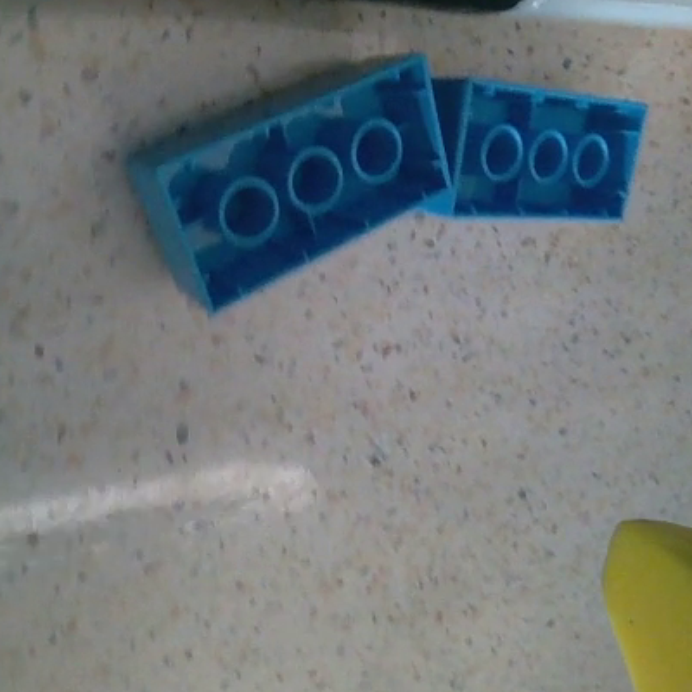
Find the gripper displacement, left-right and up-down in the camera view, that aligns it with the blue brick at (x=545, y=154). I need it in cm. A rough figure will do. Format: JSON Use signs: + is right and down.
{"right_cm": 7, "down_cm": -3}
After a 5 cm push forward along its pointing axis, is the end effector still shy of the blue brick at (x=545, y=154)? Format: JSON
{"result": true}
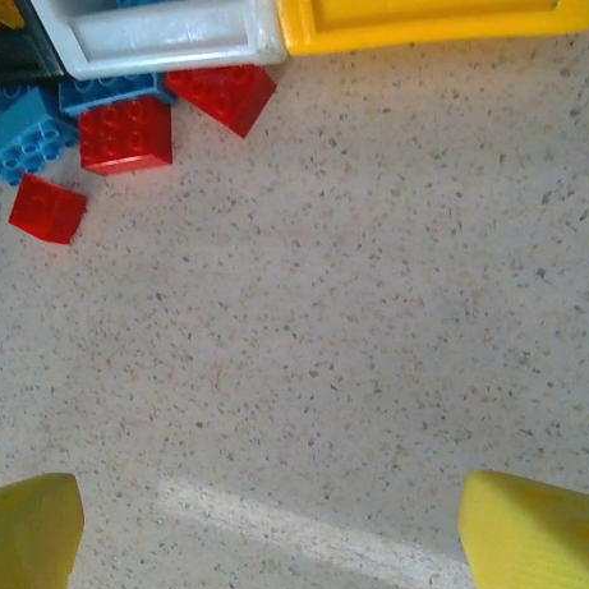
Find the gripper displacement, left-right and up-down in the camera view, that aligns it with the blue brick at (x=27, y=137). I need it in cm. A rough figure will do. Format: JSON Positive means right and down.
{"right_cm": -13, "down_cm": -4}
After a 30 cm push forward along its pointing axis, is the end effector still shy of the blue brick at (x=27, y=137)? Format: JSON
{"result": false}
